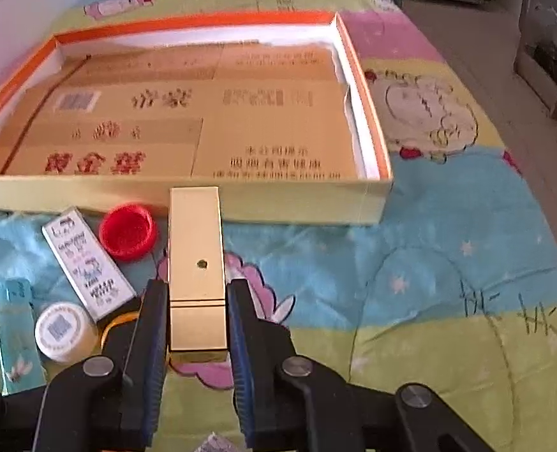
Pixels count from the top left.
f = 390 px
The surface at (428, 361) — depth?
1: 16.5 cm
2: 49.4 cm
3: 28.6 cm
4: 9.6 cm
1
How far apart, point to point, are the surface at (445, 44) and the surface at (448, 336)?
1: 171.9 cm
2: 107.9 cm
1
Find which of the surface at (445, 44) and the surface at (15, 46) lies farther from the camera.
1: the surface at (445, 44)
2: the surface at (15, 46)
1
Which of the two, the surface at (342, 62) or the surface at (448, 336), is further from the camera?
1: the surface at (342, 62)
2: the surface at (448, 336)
1
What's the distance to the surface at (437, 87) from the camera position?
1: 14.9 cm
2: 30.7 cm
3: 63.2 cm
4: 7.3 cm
2
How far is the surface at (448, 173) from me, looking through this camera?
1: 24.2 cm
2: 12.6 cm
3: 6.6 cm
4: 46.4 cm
1
